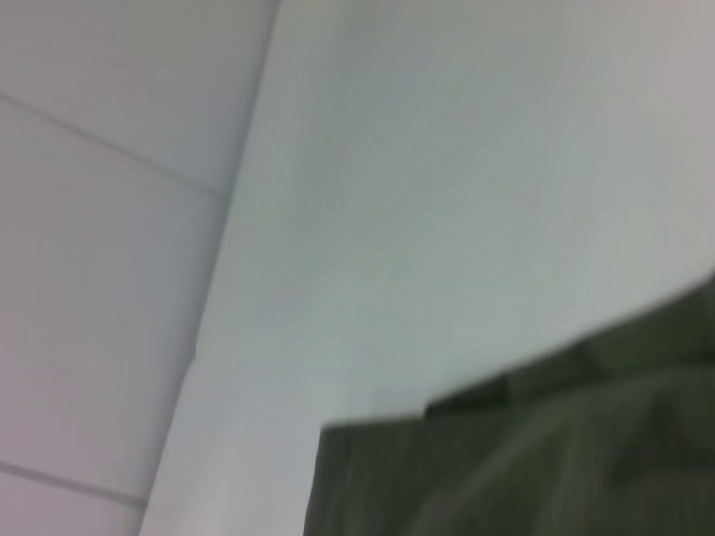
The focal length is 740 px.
### Depth reading at the point at (297,128)?
[a] 250.7 cm [b] 81.1 cm [c] 142.6 cm
b

### What distance is the point at (484,65) from the camera at?
[a] 12.6 cm [b] 24.5 cm [c] 47.8 cm
c

### From the camera's point of view, is the point at (687,232) more than 20 cm away?
[a] Yes [b] No
a

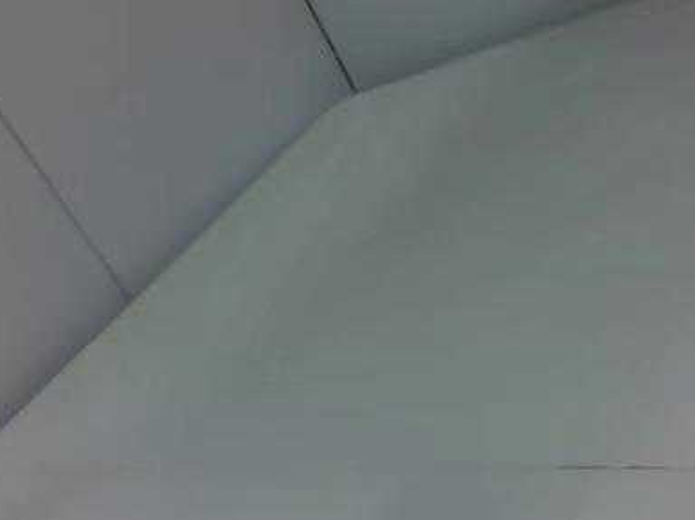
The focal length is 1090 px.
### Depth reading at the point at (281,175)?
[a] 37.2 cm [b] 63.7 cm [c] 109.3 cm
c

### What distance is the point at (663,366) from the camera at?
[a] 49.6 cm [b] 24.7 cm
a

### From the camera's point of view, is the point at (265,103) more than 70 cm away?
[a] No [b] Yes
b

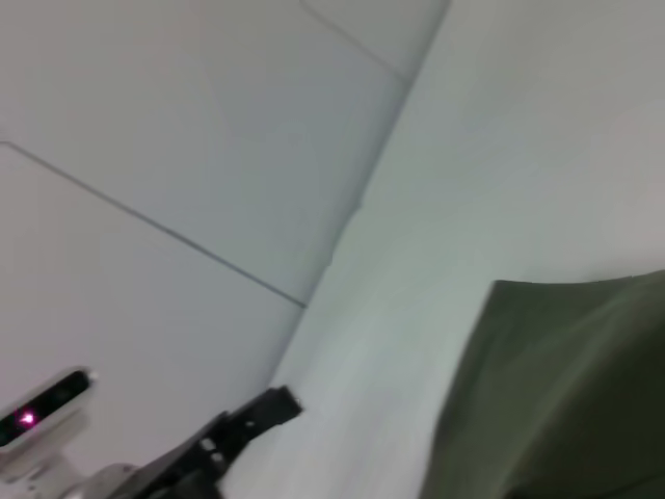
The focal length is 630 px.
### Depth reading at the point at (635,239)?
[a] 39.5 cm [b] 22.1 cm [c] 12.3 cm [d] 6.9 cm
a

### What distance is the point at (225,384) from the camera at?
[a] 151.8 cm [b] 84.1 cm
b

### From the camera's point of view, is the point at (223,101) more than 40 cm away?
[a] No [b] Yes
b

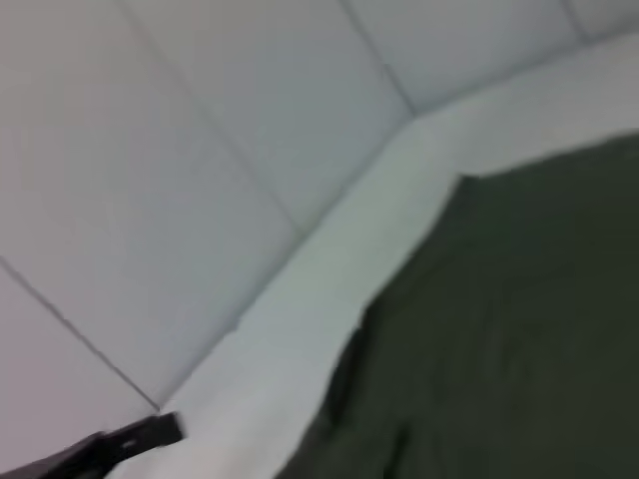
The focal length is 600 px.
### Depth reading at the point at (371,389)?
[a] 221.2 cm [b] 89.5 cm [c] 57.0 cm [d] 140.7 cm
c

### What distance is the point at (499,104) from the camera at?
[a] 99.9 cm [b] 208.8 cm
a

### From the camera's point of view, is the point at (170,135) more than 40 cm away?
[a] No [b] Yes
b

